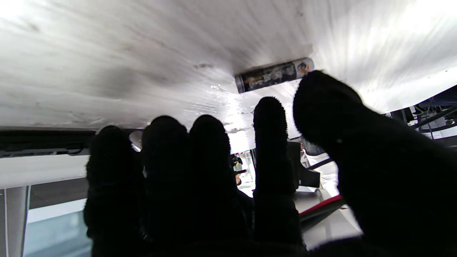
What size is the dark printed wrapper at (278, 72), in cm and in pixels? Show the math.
Real size ≈ 4.3 cm
Opposite edges: (235, 84), (313, 64)
Apparent size = √((313 − 235)² + (84 − 64)²) = 81 px
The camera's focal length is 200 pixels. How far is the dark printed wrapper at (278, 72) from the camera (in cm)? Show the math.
Depth = focal length × real size / apparent size = 200 × 4.3 / 81 = 10.6 cm
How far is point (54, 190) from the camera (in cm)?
44.2
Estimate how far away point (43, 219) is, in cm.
41.5
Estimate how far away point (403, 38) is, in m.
0.109
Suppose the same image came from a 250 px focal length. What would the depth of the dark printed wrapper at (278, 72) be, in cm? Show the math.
Depth = focal length × real size / apparent size = 250 × 4.3 / 81 = 13.3 cm
